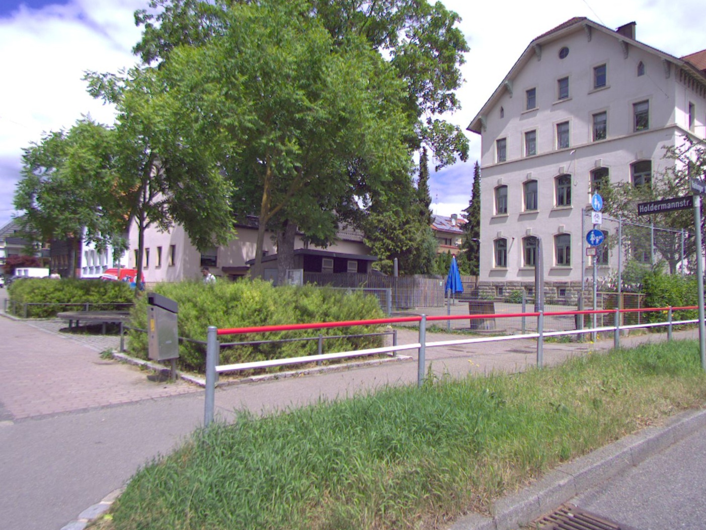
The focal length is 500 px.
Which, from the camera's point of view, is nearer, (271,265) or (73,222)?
(73,222)

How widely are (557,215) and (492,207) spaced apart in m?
5.22

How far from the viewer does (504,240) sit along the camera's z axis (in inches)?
1521

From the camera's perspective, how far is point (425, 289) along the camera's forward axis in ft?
91.4

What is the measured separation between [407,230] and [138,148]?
27493 mm

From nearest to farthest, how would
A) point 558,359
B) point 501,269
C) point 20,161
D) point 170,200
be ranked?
point 558,359
point 170,200
point 20,161
point 501,269

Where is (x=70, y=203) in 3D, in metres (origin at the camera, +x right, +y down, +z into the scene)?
(-9.18, -1.92, 15.98)

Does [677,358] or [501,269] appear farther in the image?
[501,269]

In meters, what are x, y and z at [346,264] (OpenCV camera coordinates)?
(-0.35, -0.01, 29.02)

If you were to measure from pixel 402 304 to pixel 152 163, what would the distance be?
16.2 m

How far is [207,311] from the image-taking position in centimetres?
710

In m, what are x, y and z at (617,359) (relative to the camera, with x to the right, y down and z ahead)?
(3.94, 1.36, 7.56)

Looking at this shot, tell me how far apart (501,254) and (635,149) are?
36.4ft

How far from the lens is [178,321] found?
7.53 m

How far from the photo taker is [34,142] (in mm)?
12872

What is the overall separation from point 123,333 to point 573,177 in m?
30.4

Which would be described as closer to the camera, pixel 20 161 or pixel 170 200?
pixel 170 200

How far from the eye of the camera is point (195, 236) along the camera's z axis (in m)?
13.9

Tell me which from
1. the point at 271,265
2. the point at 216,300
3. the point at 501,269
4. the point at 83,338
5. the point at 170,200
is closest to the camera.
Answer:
the point at 216,300

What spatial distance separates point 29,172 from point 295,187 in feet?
36.9

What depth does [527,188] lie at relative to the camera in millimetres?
35398

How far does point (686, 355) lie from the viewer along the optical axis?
25.2ft

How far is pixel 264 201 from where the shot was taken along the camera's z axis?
898cm
